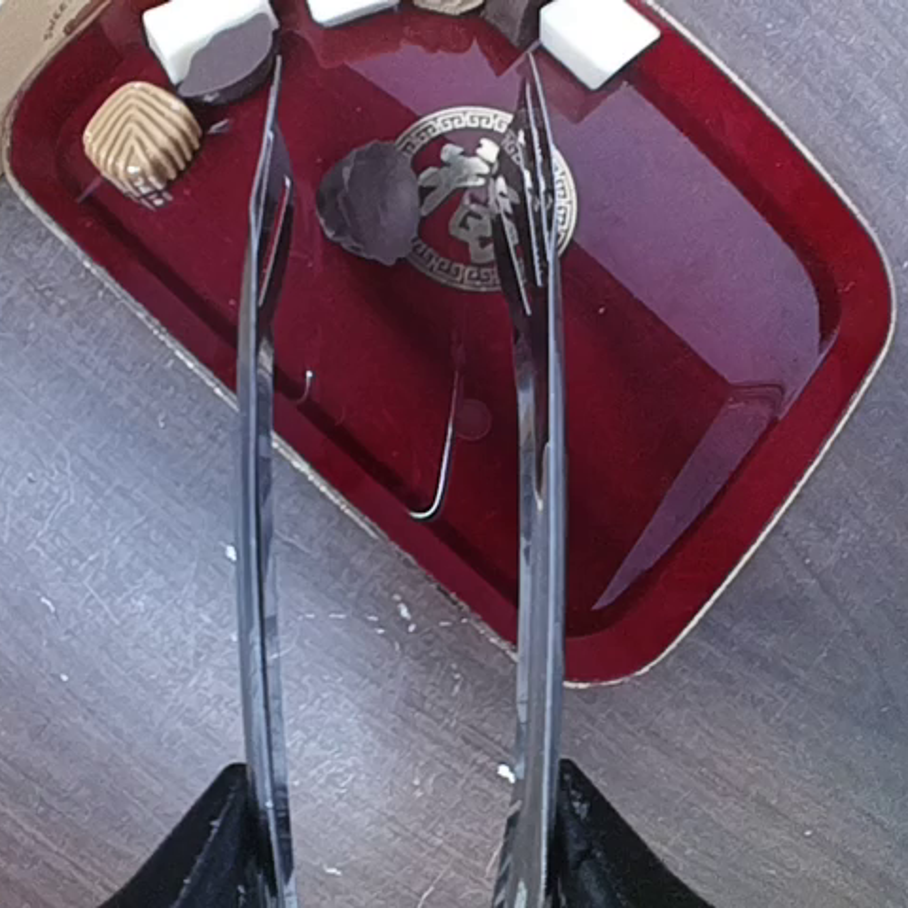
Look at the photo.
### gripper left of the white cube seen at (x=596, y=36)? (yes/no)
yes

### To keep away from the red tray seen at (x=731, y=297), should the gripper head left or head right?
left

### Would you say the gripper sits to the left of the round tan chocolate seen at (x=142, y=137)? (yes/no)
no

### As seen in this image, should the gripper go up or down to move away from the red tray seen at (x=731, y=297)?
down

### Considering only up and down in the image, which one takes the gripper toward the white cube seen at (x=596, y=36)?
up

### Along the gripper's pointing axis, does a displacement of 6 in bring the fingertips beyond the plane level with the round tan chocolate seen at (x=142, y=137)? (yes/no)
yes

